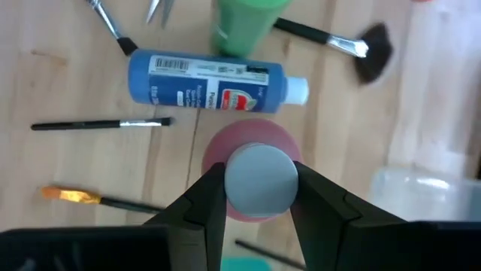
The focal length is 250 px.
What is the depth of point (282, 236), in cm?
28.0
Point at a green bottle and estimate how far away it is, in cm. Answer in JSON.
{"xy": [246, 17], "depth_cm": 14.2}
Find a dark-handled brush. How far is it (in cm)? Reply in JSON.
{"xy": [370, 48], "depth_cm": 27.4}
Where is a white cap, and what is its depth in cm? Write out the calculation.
Position in the image: (297, 85)
Edges: (295, 104), (298, 78)
Apparent size = √((298 − 295)² + (104 − 78)²) = 26 px
Real size ≈ 2.5 cm
Distance from the camera = focal length × real size / apparent size = 250 × 2.5 / 26 = 24.0 cm
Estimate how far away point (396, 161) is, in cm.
29.4
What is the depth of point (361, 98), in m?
0.28
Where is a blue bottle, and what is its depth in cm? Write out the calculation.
Position in the image: (177, 79)
Edges: (128, 75), (308, 90)
Apparent size = √((308 − 128)² + (90 − 75)²) = 181 px
Real size ≈ 16.3 cm
Distance from the camera = focal length × real size / apparent size = 250 × 16.3 / 181 = 22.5 cm
